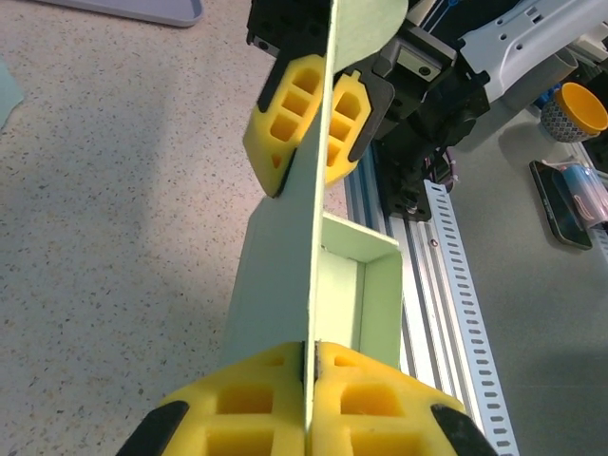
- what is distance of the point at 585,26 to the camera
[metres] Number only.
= 0.343
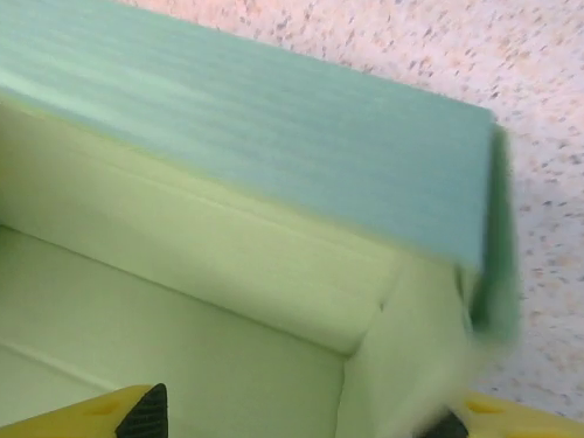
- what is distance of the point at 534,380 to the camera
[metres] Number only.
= 0.152
